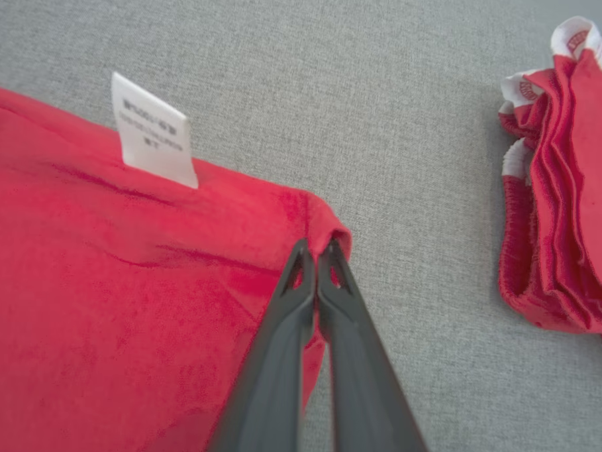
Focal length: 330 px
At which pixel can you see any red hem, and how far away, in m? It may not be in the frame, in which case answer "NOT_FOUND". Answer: [46, 281], 0.125 m
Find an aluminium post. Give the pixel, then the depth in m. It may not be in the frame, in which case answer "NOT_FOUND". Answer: NOT_FOUND
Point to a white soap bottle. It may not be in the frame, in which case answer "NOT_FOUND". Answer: NOT_FOUND
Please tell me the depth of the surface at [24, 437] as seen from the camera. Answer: 0.112 m
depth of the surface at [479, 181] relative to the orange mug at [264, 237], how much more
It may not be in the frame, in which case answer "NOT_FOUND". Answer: NOT_FOUND
